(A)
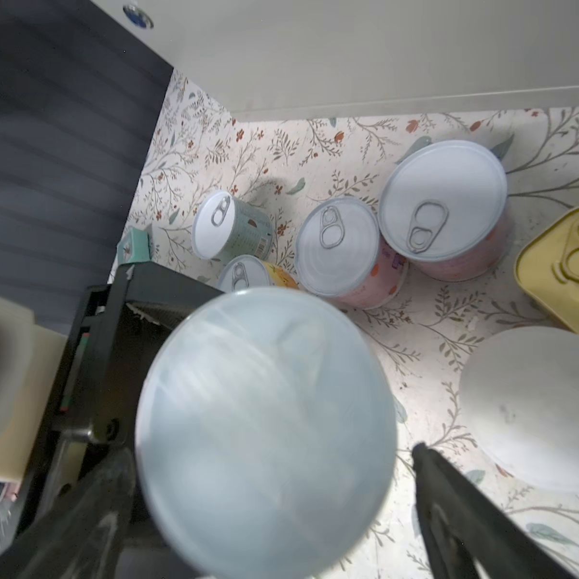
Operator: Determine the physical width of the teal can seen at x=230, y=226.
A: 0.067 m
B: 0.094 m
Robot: A
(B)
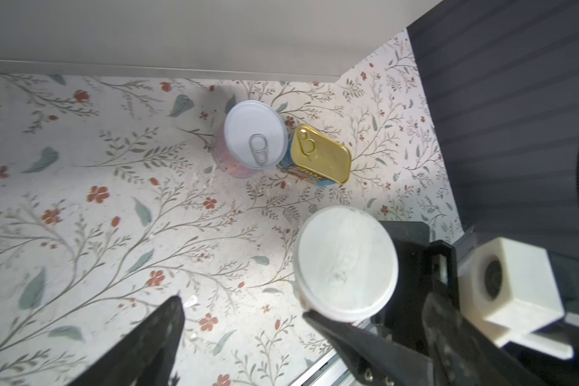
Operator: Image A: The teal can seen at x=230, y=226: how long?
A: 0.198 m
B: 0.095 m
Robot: B
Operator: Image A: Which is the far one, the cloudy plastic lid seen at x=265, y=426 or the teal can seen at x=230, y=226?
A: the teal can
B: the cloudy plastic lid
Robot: A
